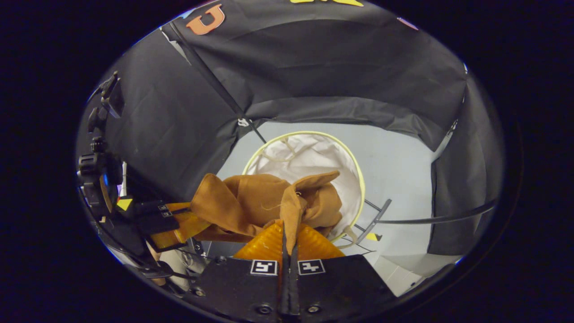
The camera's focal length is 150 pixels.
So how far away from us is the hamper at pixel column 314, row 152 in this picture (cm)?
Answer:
45.3 centimeters
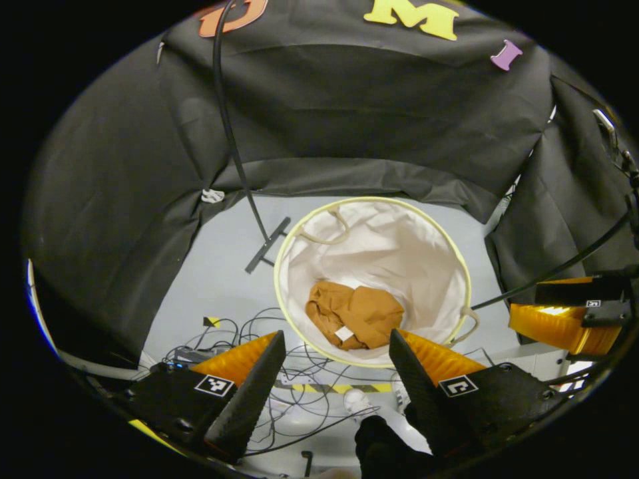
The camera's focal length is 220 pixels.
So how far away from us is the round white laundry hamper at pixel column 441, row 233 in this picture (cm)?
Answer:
38.6 centimeters
